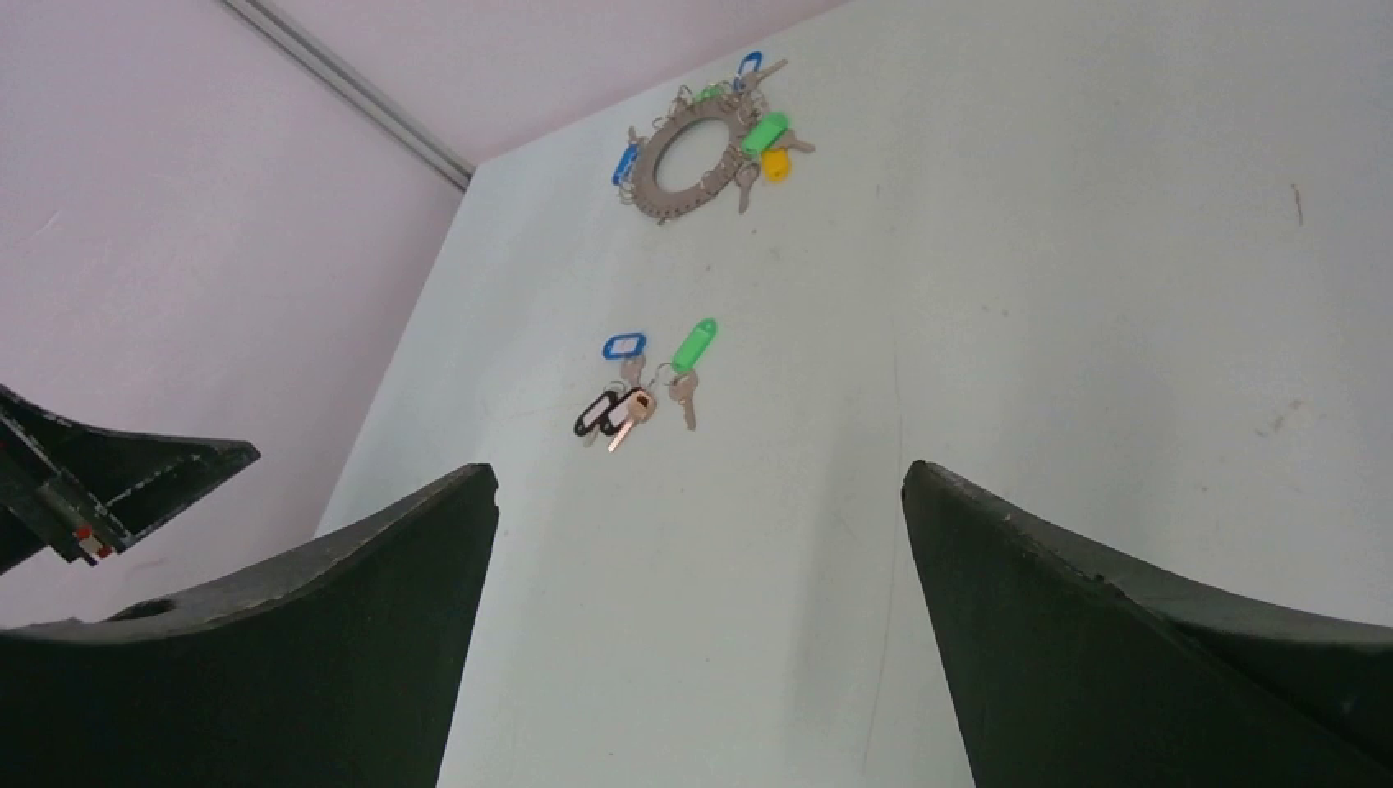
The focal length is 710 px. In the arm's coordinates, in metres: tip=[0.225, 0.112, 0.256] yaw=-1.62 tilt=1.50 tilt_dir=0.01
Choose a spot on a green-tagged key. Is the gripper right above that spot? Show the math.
Green-tagged key: at (694, 345)
Going straight down, the gripper lands at: (1029, 684)
Gap right in the picture ≈ -0.180 m
Gap up in the picture ≈ 0.268 m
Picture right, in the arm's axes = (cos(yaw), sin(yaw)) = (cos(-1.62), sin(-1.62)) = (-0.049, -0.999)
Picture up, in the arm's axes = (-sin(yaw), cos(yaw)) = (0.999, -0.049)
Move = gap right × picture right + gap up × picture up = -0.180 × (-0.049, -0.999) + 0.268 × (0.999, -0.049) = (0.277, 0.167) m
Goal = tip + move = (0.225, 0.112) + (0.277, 0.167) = (0.502, 0.279) m
Distance to move = √(0.277² + 0.167²) = 0.323 m
Lined up (within 0.02 m)? 0.323 ≥ 0.02, so no
